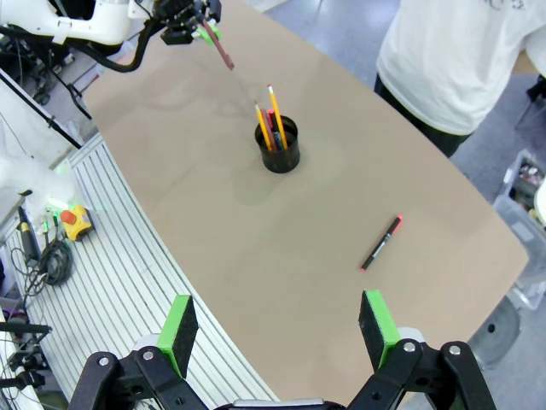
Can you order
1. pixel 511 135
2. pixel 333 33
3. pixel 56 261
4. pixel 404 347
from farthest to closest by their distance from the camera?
pixel 333 33
pixel 511 135
pixel 56 261
pixel 404 347

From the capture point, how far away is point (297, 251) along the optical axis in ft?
1.970

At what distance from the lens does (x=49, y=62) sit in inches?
77.31

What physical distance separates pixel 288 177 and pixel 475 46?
0.514 meters

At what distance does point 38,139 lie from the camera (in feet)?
5.170

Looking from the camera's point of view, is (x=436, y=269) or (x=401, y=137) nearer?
(x=436, y=269)

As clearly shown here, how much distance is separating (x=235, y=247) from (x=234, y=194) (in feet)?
0.375

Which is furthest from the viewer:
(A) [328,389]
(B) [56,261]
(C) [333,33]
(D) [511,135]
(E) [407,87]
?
(C) [333,33]

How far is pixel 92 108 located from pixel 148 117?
0.232 metres

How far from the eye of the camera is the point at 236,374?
66.0 cm

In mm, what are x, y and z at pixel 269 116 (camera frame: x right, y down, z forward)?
(-10, -187, 582)

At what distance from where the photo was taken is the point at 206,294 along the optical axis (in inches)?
23.46

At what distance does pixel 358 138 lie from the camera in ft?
2.155

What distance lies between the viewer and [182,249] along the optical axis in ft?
2.065

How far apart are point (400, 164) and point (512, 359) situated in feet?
4.843

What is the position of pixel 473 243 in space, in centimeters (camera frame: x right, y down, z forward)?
(42.0, 6.4, 55.5)

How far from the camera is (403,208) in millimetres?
599

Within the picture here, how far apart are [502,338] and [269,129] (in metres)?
1.124

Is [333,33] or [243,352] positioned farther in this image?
[333,33]

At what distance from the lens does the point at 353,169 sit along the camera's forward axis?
2.090 feet

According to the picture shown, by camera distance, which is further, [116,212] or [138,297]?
[116,212]

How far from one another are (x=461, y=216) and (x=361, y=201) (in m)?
0.228

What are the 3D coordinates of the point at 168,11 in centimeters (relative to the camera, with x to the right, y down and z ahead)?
(-19.6, -37.4, 46.7)
